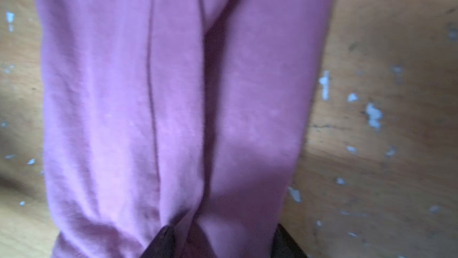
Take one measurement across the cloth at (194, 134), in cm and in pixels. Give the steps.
Actual size ≈ 14.7 cm
Edges: (44, 134), (303, 134)
Apparent size = 303 - 44 = 259 px
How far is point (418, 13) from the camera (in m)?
0.074
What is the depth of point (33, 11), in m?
0.117
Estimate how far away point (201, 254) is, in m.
0.096
